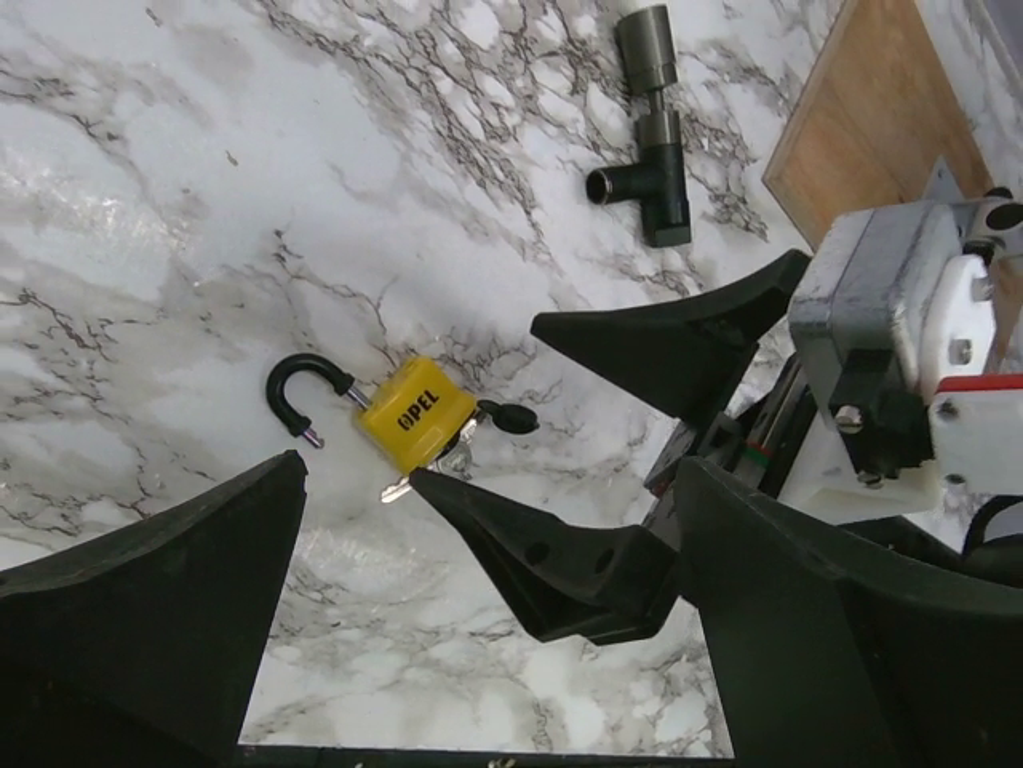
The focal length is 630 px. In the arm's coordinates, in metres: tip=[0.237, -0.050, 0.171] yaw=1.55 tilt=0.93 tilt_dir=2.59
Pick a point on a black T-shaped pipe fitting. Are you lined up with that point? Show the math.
Black T-shaped pipe fitting: at (646, 120)
Going straight down, the gripper lands at: (302, 401)
Error right in the picture ≈ 0.191 m
Error up in the picture ≈ 0.149 m
Picture right, in the arm's axes = (cos(yaw), sin(yaw)) = (cos(1.55), sin(1.55)) = (0.021, 1.000)
Picture up, in the arm's axes = (-sin(yaw), cos(yaw)) = (-1.000, 0.021)
Move = error right × picture right + error up × picture up = 0.191 × (0.021, 1.000) + 0.149 × (-1.000, 0.021) = (-0.145, 0.194) m
New position = tip + move = (0.237, -0.050) + (-0.145, 0.194) = (0.092, 0.144) m
Length of the move = √((-0.145)² + 0.194²) = 0.242 m
Lined up (within 0.02 m)? 0.242 ≥ 0.02, so no
